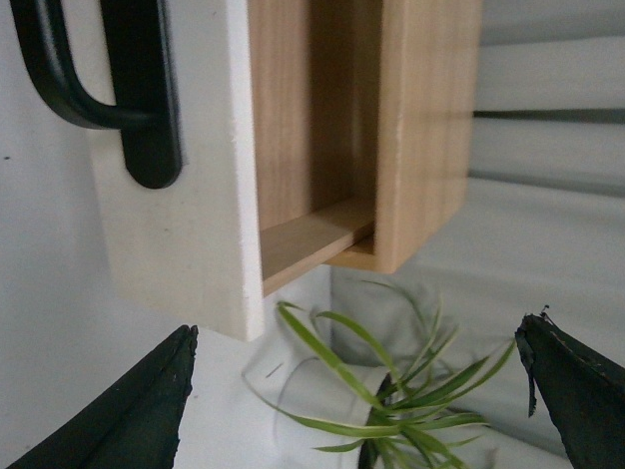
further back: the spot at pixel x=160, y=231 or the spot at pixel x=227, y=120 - The spot at pixel x=160, y=231.
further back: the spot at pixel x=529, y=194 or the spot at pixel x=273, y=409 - The spot at pixel x=273, y=409.
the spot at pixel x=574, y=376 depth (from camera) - 0.081 m.
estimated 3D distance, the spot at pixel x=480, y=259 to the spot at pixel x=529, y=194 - 0.099 m.
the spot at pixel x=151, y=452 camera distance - 0.078 m.
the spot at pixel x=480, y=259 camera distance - 0.498 m.
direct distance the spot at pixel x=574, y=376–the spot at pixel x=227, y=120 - 0.109 m.
